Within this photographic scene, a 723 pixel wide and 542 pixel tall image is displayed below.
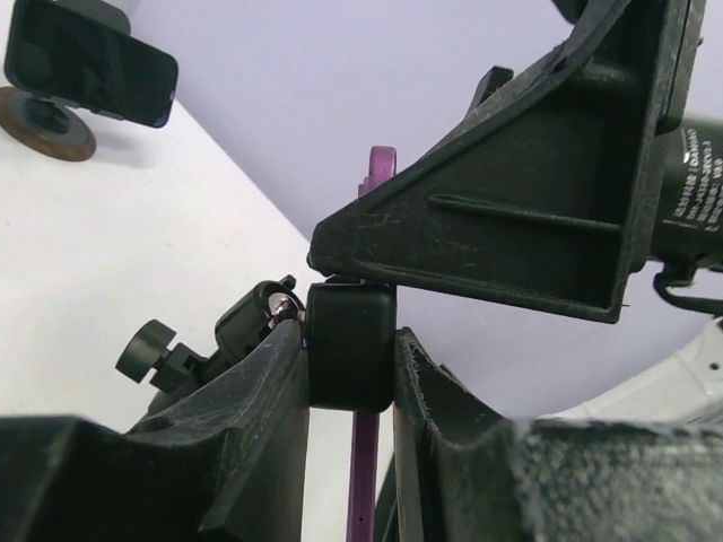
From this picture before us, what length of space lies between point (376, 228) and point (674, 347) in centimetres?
71.9

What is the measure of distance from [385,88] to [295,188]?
203mm

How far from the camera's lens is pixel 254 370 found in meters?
0.102

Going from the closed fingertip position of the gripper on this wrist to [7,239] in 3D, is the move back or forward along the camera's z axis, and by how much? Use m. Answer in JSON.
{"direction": "forward", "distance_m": 0.212}

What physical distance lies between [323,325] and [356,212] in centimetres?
3.2

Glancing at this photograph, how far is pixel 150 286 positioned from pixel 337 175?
385 mm

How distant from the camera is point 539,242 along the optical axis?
0.130m

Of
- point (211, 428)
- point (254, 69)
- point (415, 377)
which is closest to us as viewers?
point (211, 428)

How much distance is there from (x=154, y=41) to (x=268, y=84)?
0.204 metres

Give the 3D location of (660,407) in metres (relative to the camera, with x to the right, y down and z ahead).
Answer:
(0.254, 0.116, 0.409)

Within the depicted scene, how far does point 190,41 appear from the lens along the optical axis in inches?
29.89

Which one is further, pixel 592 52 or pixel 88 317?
pixel 88 317

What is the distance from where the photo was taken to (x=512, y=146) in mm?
131

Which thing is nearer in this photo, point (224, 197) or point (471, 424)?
point (471, 424)

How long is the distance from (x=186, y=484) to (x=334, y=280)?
0.096m

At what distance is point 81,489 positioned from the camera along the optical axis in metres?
0.039

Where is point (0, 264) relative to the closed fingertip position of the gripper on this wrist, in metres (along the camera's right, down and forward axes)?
(-0.250, -0.023, 0.194)

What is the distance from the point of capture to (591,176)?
0.427 feet

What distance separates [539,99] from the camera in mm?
126

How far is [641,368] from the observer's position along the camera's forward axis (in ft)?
2.319

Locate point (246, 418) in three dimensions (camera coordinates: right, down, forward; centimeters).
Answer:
(-1.8, 2.3, 7.7)

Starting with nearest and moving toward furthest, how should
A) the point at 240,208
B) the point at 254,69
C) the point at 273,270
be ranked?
the point at 273,270, the point at 240,208, the point at 254,69

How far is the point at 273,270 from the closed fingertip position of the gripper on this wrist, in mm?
474

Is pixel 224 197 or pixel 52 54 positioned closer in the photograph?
pixel 52 54

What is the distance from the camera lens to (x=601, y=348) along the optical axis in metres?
0.714

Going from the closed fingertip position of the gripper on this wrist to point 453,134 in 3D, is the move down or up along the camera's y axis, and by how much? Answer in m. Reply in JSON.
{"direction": "up", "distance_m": 0.055}

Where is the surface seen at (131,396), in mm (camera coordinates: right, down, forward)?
(-163, 89, 347)
